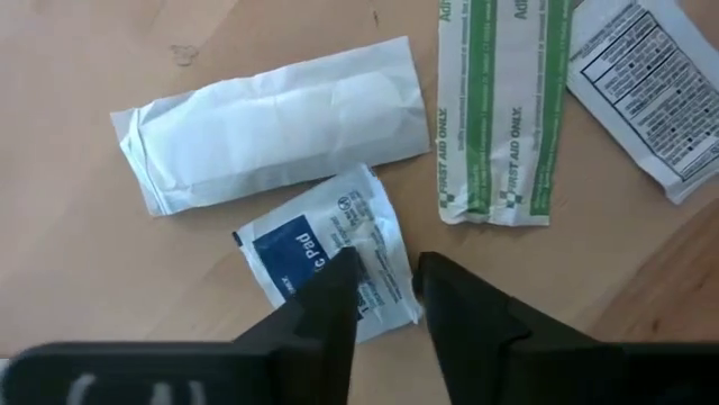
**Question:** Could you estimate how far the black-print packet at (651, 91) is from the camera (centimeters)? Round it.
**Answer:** The camera is 10 cm from the black-print packet at (651, 91).

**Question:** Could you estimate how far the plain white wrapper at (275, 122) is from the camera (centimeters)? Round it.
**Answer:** The camera is 10 cm from the plain white wrapper at (275, 122).

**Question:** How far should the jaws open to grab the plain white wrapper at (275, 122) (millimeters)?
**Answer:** Maybe 32 mm.

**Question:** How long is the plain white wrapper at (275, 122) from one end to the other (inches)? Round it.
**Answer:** Around 3 in, longest side.

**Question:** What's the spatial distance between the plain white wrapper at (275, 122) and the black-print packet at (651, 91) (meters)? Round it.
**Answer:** Looks like 0.10 m.

